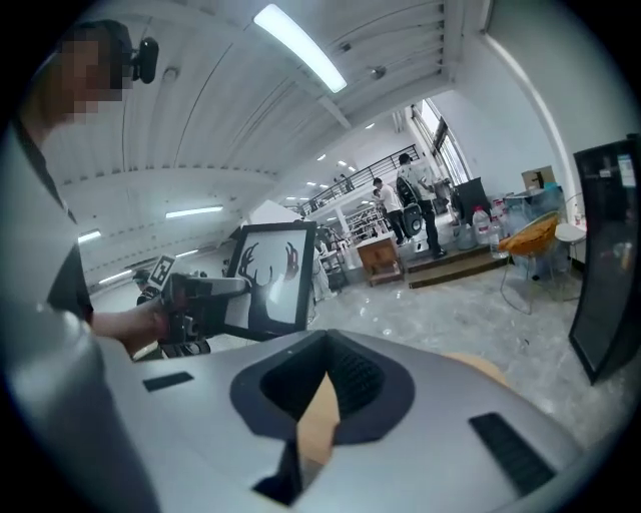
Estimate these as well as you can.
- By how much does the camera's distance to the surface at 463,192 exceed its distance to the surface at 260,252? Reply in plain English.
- Something like 1.68 meters.
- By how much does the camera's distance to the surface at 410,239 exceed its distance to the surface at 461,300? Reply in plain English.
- Something like 2.26 meters.
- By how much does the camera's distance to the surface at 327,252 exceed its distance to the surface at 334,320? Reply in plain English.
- Something like 1.08 meters.
